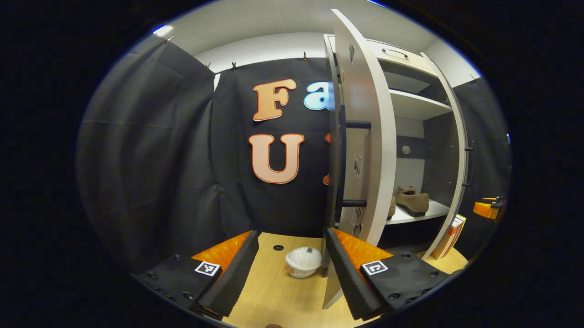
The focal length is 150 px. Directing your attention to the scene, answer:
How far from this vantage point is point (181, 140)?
58.9 centimetres

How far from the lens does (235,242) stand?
111 millimetres

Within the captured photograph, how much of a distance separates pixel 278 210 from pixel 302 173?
0.956 ft

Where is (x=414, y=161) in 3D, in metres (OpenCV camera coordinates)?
(0.614, -0.026, 0.536)

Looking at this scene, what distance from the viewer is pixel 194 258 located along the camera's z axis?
67mm

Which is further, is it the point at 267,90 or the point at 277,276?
the point at 267,90

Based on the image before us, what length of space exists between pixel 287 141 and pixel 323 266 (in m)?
0.693

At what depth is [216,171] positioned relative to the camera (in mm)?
751

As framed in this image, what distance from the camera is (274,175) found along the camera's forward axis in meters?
0.790

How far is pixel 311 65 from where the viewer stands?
2.376 feet

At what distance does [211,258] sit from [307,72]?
1.006 m

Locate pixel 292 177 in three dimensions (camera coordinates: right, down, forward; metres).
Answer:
(0.006, 0.066, 0.781)

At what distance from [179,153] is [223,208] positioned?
0.442 metres

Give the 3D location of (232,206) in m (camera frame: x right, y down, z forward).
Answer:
(-0.370, 0.279, 0.822)

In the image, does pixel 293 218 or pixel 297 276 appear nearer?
pixel 297 276

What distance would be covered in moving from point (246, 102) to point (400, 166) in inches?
36.71

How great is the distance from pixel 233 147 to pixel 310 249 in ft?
2.397

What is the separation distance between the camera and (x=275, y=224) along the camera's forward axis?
835 mm

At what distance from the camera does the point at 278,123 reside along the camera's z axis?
0.760 m

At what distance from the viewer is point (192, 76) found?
23.34 inches

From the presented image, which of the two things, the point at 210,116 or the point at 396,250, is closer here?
the point at 396,250
